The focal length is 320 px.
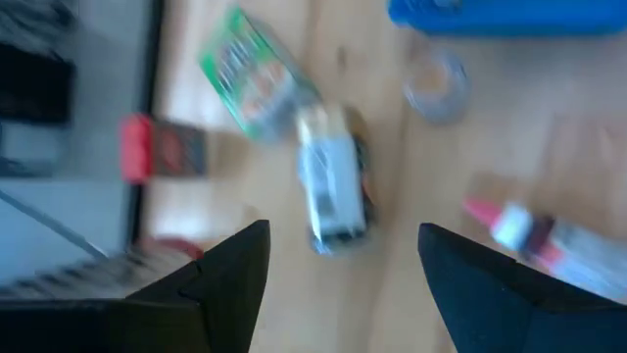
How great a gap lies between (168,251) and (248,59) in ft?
0.870

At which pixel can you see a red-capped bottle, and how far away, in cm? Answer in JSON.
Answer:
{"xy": [534, 235], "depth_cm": 20.4}

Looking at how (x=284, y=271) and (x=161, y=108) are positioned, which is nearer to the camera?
(x=284, y=271)

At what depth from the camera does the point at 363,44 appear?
0.290 meters

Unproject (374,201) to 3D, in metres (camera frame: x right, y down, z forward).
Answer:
(0.052, 0.020, 0.285)

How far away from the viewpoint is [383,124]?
0.281 meters

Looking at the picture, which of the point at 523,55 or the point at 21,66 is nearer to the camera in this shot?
the point at 523,55

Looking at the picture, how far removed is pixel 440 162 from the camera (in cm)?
25.8

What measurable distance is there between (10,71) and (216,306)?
2653 mm

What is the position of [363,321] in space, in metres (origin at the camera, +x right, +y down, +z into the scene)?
(0.044, 0.130, 0.291)

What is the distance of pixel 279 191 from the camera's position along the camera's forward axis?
1.102 feet

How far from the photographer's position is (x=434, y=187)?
10.27 inches

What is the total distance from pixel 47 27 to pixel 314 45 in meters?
2.562

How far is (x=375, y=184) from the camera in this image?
28.5 centimetres

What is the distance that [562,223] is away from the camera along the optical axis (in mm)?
208

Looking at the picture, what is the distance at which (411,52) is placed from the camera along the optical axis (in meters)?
0.269

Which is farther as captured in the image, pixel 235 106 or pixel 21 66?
pixel 21 66

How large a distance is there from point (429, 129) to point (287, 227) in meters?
0.169
